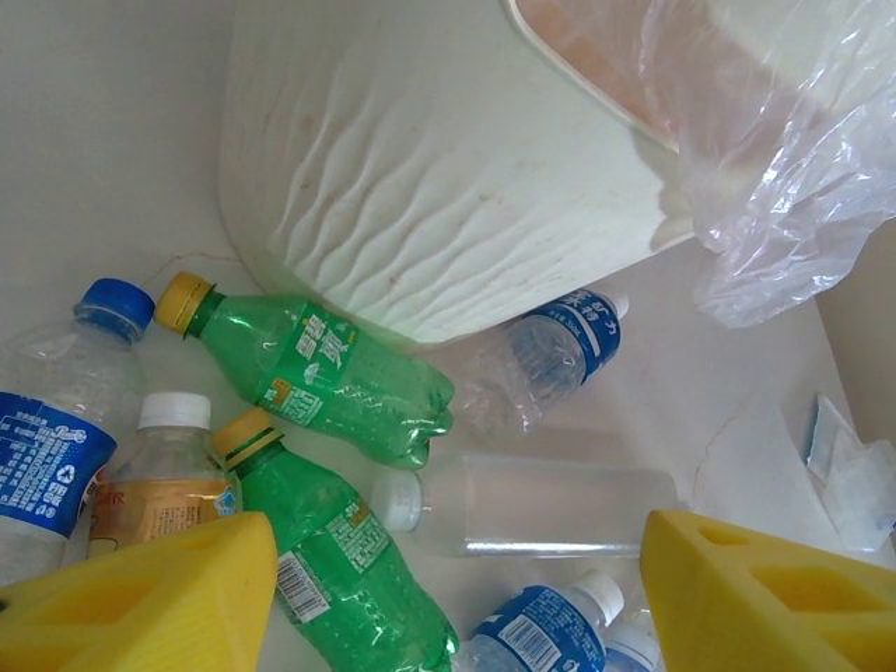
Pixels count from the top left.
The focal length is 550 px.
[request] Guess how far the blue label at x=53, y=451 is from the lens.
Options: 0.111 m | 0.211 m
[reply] 0.211 m
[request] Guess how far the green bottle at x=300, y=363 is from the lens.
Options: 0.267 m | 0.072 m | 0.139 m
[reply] 0.267 m
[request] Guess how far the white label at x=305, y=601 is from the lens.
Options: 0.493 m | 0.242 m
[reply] 0.242 m
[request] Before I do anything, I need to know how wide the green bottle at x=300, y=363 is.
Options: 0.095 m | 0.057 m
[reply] 0.057 m
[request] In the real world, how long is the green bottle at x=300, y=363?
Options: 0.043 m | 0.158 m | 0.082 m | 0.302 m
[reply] 0.158 m
